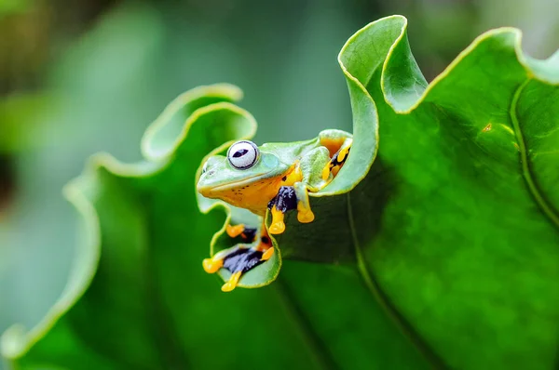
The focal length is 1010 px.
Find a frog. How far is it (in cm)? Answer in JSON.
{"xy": [269, 191], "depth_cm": 25.0}
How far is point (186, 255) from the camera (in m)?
0.315
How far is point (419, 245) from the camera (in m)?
0.257
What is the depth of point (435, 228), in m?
0.254
